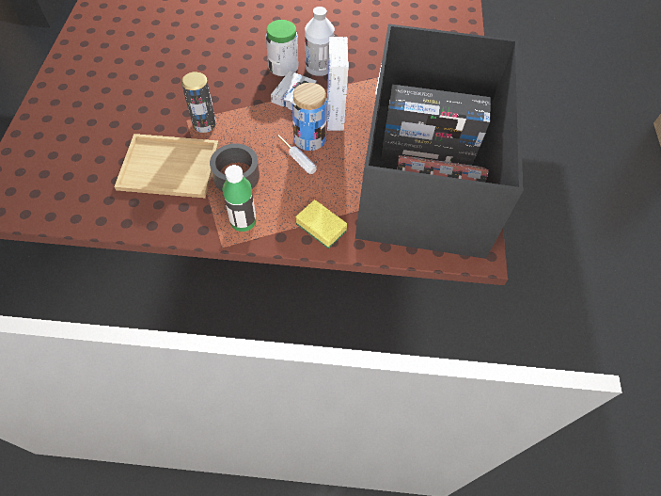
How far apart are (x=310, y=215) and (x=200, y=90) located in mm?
348

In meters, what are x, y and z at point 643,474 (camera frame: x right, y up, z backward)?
(0.859, -0.621, -1.499)

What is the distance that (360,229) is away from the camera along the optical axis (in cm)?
104.8

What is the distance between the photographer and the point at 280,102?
4.113 feet

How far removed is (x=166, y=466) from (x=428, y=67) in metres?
1.202

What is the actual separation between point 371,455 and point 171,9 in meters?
1.220

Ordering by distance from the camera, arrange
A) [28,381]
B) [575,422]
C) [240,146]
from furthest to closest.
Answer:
1. [575,422]
2. [240,146]
3. [28,381]

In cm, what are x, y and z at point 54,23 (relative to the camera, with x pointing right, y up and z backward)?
(-124.8, 101.5, -241.3)

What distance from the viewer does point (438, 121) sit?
1.049 meters

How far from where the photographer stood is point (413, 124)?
1.067 m

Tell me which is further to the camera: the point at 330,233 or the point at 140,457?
the point at 140,457

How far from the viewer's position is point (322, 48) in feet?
4.111

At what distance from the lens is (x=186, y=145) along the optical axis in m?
1.190

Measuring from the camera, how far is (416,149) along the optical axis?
1129 millimetres

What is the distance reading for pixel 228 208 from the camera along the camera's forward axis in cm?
102.4

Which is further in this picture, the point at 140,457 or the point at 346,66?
the point at 140,457

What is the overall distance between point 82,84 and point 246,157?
0.482 meters
